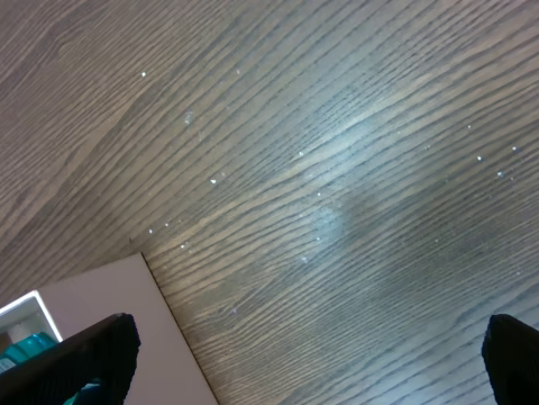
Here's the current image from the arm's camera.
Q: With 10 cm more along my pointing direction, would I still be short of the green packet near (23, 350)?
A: Yes.
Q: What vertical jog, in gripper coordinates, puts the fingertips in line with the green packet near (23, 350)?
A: Go 18.9 cm down.
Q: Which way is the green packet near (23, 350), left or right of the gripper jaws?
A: Looks like left.
